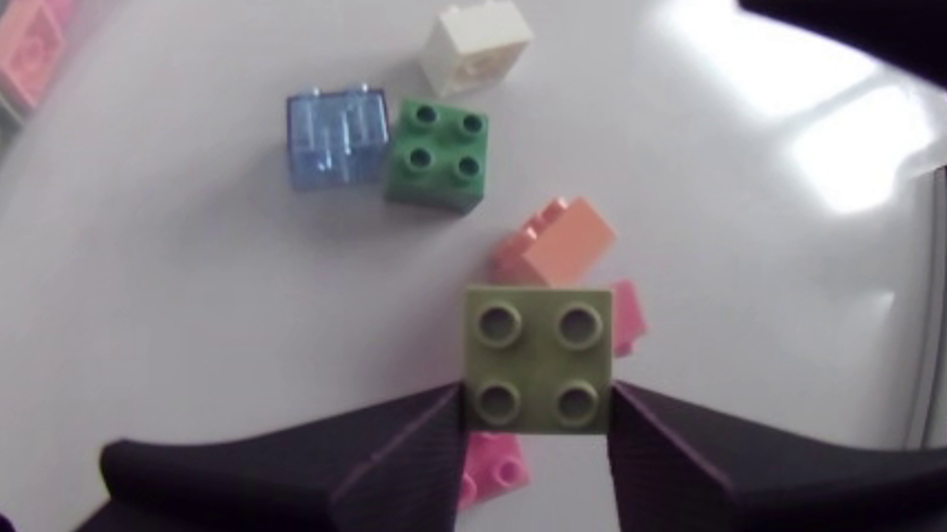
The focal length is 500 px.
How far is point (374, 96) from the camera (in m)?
0.14
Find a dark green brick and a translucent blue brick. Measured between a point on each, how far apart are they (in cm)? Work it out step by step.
Dark green brick: pixel (438, 153), depth ~ 15.7 cm
Translucent blue brick: pixel (338, 133), depth ~ 13.8 cm
Offset across the image ~ 2.7 cm
Depth offset = 15.7 - 13.8 = 1.9 cm
Distance = sqrt(offset across the image**2 + depth offset**2) = sqrt(2.7**2 + 1.9**2) = 3.3 cm
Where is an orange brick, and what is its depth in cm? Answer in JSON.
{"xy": [557, 243], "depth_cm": 15.6}
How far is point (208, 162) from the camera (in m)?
0.14
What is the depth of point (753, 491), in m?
0.04
